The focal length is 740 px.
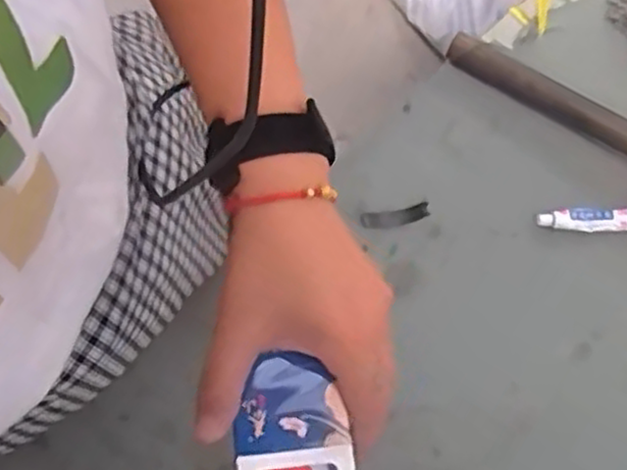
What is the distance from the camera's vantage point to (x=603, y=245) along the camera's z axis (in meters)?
0.690

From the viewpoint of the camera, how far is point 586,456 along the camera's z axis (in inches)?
26.61

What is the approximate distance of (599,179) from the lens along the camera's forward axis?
27.49 inches

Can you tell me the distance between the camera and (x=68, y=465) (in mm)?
705

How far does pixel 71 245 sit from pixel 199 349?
42.7 cm

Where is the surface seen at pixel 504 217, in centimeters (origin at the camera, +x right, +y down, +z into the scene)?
(18.0, -1.6, 69.8)

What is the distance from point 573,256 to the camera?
0.691m

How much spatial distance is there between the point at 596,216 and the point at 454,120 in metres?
0.161

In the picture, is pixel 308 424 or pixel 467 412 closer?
pixel 308 424

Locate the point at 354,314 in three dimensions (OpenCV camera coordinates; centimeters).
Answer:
(1.9, 3.7, 34.6)

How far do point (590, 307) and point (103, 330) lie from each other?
456 mm

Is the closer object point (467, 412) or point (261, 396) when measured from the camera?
point (261, 396)

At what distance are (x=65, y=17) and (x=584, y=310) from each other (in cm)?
56.3

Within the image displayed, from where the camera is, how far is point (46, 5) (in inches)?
9.57

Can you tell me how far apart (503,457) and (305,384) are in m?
0.386

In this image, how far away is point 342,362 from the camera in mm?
338

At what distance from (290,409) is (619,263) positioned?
44.8 cm

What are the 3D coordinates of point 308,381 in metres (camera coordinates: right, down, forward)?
(-0.003, 0.071, 0.359)

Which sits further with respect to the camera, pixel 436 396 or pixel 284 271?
pixel 436 396

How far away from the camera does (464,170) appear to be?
711 millimetres

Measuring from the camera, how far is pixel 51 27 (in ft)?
0.812
